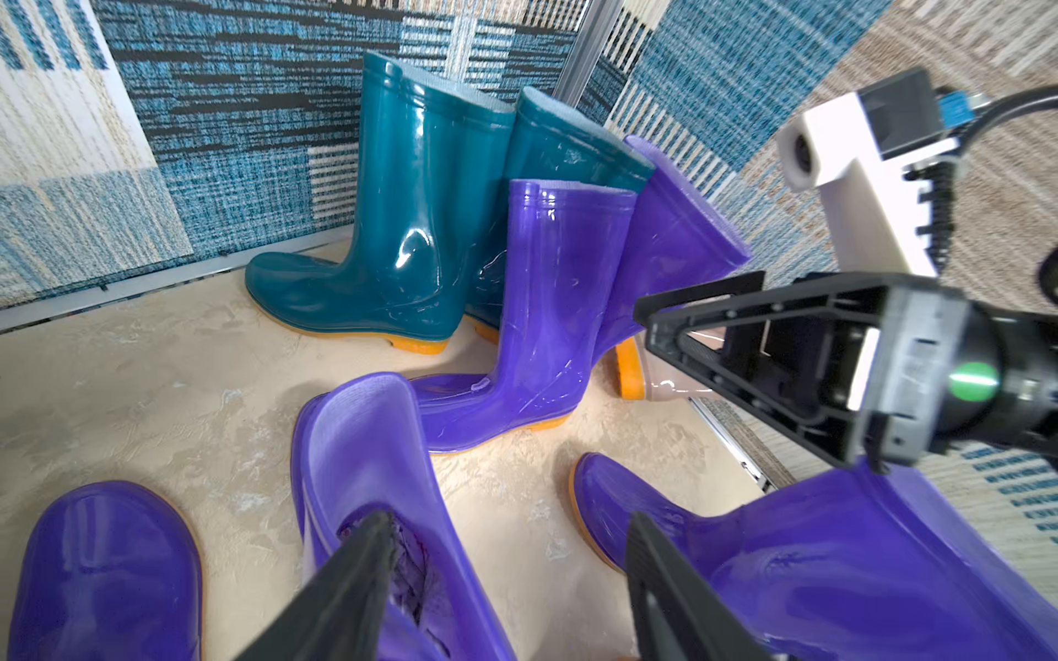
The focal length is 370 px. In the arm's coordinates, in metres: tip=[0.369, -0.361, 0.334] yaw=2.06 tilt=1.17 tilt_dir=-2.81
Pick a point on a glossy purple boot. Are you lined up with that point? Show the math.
Glossy purple boot: at (850, 568)
Spot straight below the gripper: (390, 607)
Offset right in the picture ≈ 0.279 m
Offset up in the picture ≈ 0.013 m
Picture right, in the arm's axes = (cos(yaw), sin(yaw)) = (cos(2.06), sin(2.06)) = (-0.470, 0.883)
Picture up, in the arm's axes = (-sin(yaw), cos(yaw)) = (-0.883, -0.470)
Move = offset right × picture right + offset up × picture up = 0.279 × (-0.470, 0.883) + 0.013 × (-0.883, -0.470) = (-0.143, 0.240) m
New position = tip + move = (0.369, -0.361) + (-0.143, 0.240) = (0.226, -0.121) m
Length of the move = √((-0.143)² + 0.240²) = 0.279 m
Lined up (within 0.02 m)? 0.279 ≥ 0.02, so no
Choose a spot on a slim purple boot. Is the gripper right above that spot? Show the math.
Slim purple boot: at (567, 230)
Spot straight below the gripper: (390, 607)
Offset right in the picture ≈ 0.089 m
Offset up in the picture ≈ 0.262 m
Picture right, in the arm's axes = (cos(yaw), sin(yaw)) = (cos(2.06), sin(2.06)) = (-0.470, 0.883)
Picture up, in the arm's axes = (-sin(yaw), cos(yaw)) = (-0.883, -0.470)
Move = offset right × picture right + offset up × picture up = 0.089 × (-0.470, 0.883) + 0.262 × (-0.883, -0.470) = (-0.273, -0.045) m
New position = tip + move = (0.369, -0.361) + (-0.273, -0.045) = (0.096, -0.406) m
Length of the move = √((-0.273)² + (-0.045)²) = 0.277 m
Lined up (within 0.02 m)? 0.277 ≥ 0.02, so no
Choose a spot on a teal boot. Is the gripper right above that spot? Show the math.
Teal boot: at (435, 129)
Spot straight below the gripper: (390, 607)
Offset right in the picture ≈ -0.047 m (as if seen from straight overhead; perspective puts the point's pixel right of the landing spot)
Offset up in the picture ≈ 0.313 m
Picture right, in the arm's axes = (cos(yaw), sin(yaw)) = (cos(2.06), sin(2.06)) = (-0.470, 0.883)
Picture up, in the arm's axes = (-sin(yaw), cos(yaw)) = (-0.883, -0.470)
Move = offset right × picture right + offset up × picture up = -0.047 × (-0.470, 0.883) + 0.313 × (-0.883, -0.470) = (-0.254, -0.189) m
New position = tip + move = (0.369, -0.361) + (-0.254, -0.189) = (0.115, -0.550) m
Length of the move = √((-0.254)² + (-0.189)²) = 0.317 m
Lined up (within 0.02 m)? 0.317 ≥ 0.02, so no
